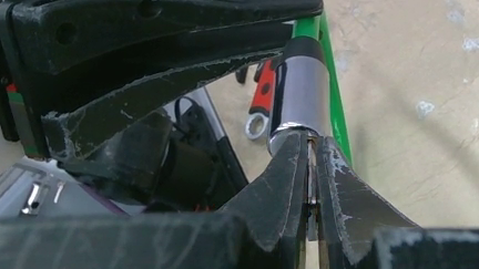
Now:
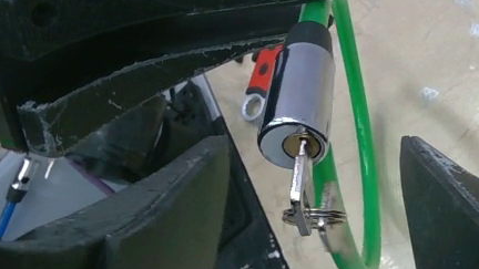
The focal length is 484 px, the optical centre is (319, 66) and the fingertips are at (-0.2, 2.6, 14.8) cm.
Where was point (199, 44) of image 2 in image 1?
[201, 59]
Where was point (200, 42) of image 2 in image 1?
[202, 57]
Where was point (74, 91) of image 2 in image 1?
[91, 102]
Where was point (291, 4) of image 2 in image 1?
[283, 21]
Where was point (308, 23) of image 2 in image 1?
[302, 38]
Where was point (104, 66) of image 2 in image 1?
[117, 80]
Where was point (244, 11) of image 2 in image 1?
[241, 28]
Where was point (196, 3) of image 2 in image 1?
[198, 22]
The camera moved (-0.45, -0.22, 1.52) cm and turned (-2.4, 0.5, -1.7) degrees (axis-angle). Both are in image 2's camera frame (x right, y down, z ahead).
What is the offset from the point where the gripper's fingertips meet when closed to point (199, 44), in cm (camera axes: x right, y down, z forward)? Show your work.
In image 1: (201, 59)
Lens distortion: small
With the camera's turn undone = (201, 59) rotated by (2.4, -0.5, 1.7) degrees = (197, 35)
Shift in y = 35 - 44 = -9 px, too small to triangulate
Estimated depth: about 18.3 cm
Right of the camera = (x - centre x) * depth / focal length = (199 - 319) * 18.3 / 484 = -4.5 cm
Down from the camera = (y - centre y) * depth / focal length = (44 - 66) * 18.3 / 484 = -0.8 cm
From the fingertips = (right, down, depth) - fingertips = (-4.5, -0.8, 18.3) - (-0.2, 2.6, 14.8) = (-4.3, -3.4, 3.5) cm
Would the fingertips close on that exact spot? no
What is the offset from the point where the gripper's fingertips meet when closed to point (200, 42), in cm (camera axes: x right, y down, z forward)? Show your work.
In image 1: (202, 57)
Lens distortion: small
With the camera's turn undone = (202, 57) rotated by (2.4, -0.5, 1.7) degrees = (198, 33)
Shift in y = 33 - 42 = -9 px, too small to triangulate
Estimated depth: about 18.4 cm
Right of the camera = (x - centre x) * depth / focal length = (200 - 319) * 18.4 / 484 = -4.5 cm
Down from the camera = (y - centre y) * depth / focal length = (42 - 66) * 18.4 / 484 = -0.9 cm
From the fingertips = (right, down, depth) - fingertips = (-4.5, -0.9, 18.4) - (-0.2, 2.6, 14.8) = (-4.3, -3.5, 3.6) cm
Would the fingertips close on that exact spot? no
